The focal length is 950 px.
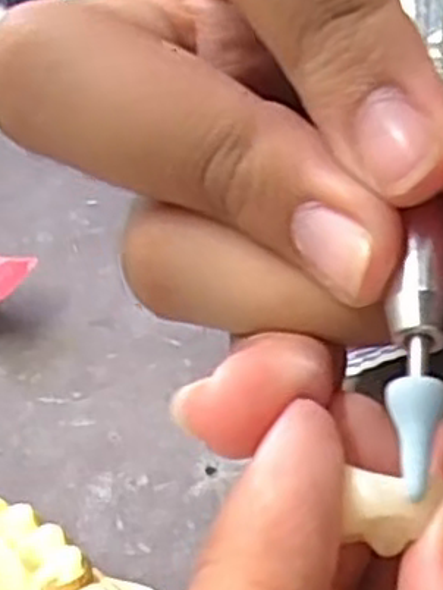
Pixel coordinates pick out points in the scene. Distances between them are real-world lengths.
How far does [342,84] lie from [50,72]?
33mm

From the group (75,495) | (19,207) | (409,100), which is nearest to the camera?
(409,100)

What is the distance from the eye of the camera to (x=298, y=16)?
10.2 cm

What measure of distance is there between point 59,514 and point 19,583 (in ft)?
0.111

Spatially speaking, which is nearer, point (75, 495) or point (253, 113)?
point (253, 113)

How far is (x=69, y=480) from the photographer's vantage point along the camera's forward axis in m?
0.218

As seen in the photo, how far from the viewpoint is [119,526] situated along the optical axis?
21.0 cm

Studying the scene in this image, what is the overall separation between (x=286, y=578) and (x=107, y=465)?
14.5 cm

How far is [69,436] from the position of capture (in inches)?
8.99

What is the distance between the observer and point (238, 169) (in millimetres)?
106

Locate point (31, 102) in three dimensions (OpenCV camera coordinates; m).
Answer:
(-0.021, -0.022, 0.112)

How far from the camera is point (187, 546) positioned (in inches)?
8.07

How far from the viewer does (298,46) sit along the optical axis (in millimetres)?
104

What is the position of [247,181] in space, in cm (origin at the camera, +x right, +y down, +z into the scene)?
(0.3, -1.3, 10.6)

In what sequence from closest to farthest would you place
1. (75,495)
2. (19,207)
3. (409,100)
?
(409,100) < (75,495) < (19,207)

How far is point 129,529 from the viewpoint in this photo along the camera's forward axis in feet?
0.687

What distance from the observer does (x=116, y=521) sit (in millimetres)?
211

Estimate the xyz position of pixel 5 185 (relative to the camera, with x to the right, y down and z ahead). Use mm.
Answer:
(-65, -33, 298)

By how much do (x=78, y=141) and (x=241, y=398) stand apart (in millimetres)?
38

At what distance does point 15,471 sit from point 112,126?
0.131 m

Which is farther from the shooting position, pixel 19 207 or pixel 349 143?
pixel 19 207
